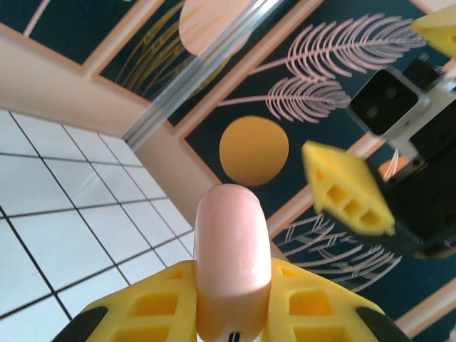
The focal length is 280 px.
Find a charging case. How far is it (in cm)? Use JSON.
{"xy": [231, 256], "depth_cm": 7.1}
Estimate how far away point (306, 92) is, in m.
0.688
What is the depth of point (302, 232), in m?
0.680
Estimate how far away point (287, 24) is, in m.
0.703
